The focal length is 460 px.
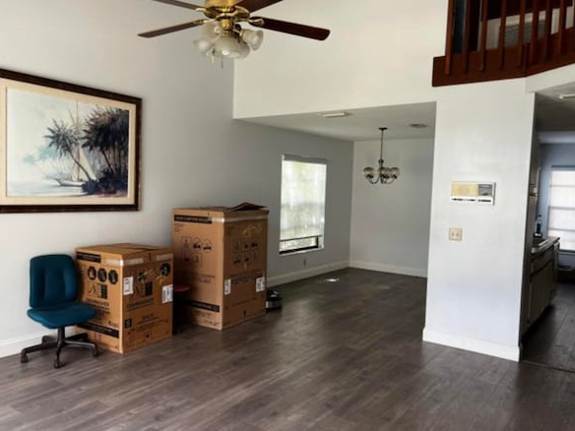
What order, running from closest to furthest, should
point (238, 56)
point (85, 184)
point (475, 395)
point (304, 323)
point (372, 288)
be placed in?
1. point (238, 56)
2. point (475, 395)
3. point (85, 184)
4. point (304, 323)
5. point (372, 288)

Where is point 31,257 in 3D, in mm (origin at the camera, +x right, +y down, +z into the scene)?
(-2212, 362, 3922)

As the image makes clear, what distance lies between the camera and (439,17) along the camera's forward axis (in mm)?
4348

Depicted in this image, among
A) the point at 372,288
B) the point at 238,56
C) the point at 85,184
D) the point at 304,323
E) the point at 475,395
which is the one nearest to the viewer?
the point at 238,56

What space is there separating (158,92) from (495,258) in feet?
12.4

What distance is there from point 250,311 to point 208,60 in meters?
3.00

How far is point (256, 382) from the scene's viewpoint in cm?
352

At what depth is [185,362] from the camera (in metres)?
3.85

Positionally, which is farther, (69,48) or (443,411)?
(69,48)

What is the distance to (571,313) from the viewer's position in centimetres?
595

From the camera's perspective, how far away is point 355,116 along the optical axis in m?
5.50

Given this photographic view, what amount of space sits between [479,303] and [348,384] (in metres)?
1.60

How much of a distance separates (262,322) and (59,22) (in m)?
3.52

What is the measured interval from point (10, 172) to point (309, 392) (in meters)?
2.96

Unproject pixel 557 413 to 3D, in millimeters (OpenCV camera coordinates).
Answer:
(1858, 1365, 3195)

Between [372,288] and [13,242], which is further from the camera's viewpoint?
[372,288]

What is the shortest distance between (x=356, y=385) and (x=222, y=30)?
271cm

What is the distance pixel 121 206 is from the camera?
4617mm

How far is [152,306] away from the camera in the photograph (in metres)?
4.22

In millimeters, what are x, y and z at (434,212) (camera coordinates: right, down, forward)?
(1436, -34, 4509)

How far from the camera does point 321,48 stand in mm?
5103

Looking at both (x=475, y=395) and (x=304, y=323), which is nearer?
(x=475, y=395)

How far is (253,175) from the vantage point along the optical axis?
640 cm
